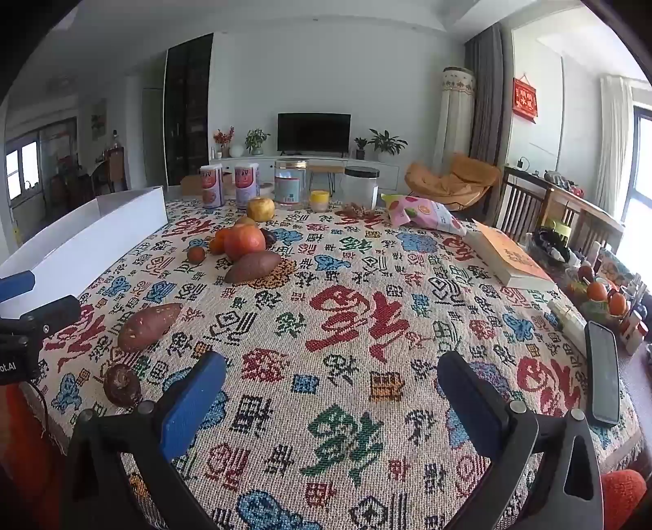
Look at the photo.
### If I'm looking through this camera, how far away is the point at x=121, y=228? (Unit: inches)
14.5

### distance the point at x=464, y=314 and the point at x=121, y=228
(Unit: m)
0.625

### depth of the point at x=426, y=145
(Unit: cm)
252.3

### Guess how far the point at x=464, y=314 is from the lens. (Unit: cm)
30.4

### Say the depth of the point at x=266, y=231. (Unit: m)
0.427

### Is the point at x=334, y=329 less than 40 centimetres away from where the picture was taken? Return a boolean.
True

